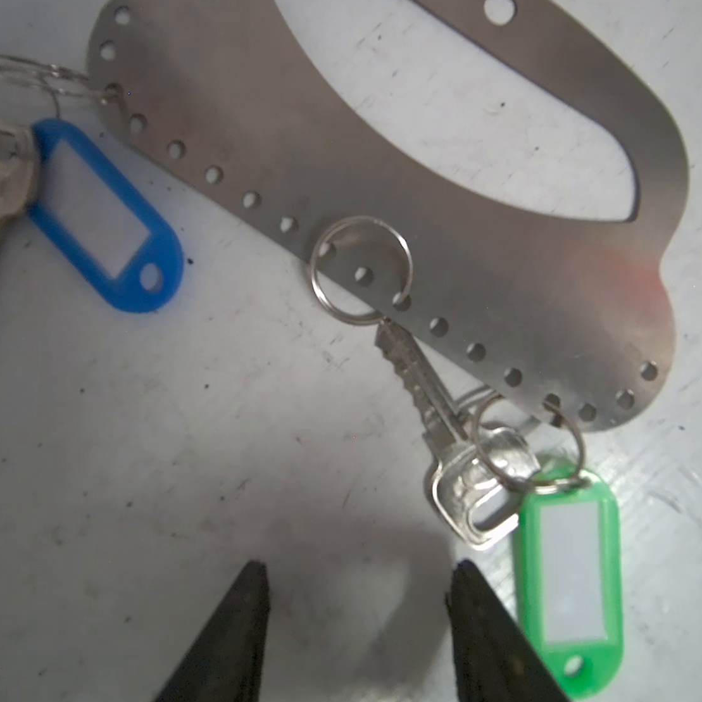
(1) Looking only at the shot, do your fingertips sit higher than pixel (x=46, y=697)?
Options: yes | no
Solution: yes
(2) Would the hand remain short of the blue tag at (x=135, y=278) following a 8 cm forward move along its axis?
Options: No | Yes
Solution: No
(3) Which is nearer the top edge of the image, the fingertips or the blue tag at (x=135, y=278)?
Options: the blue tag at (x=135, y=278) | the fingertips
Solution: the blue tag at (x=135, y=278)
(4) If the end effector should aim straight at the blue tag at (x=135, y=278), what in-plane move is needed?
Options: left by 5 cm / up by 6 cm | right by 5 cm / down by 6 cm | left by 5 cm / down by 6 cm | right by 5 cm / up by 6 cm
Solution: left by 5 cm / up by 6 cm
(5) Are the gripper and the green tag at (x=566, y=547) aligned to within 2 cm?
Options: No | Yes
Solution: No
